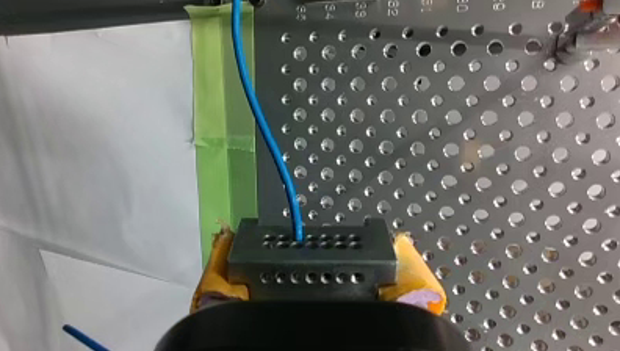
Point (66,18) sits 388 mm from the camera.
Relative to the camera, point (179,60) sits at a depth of 351 mm.
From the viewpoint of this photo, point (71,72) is 392 mm away.
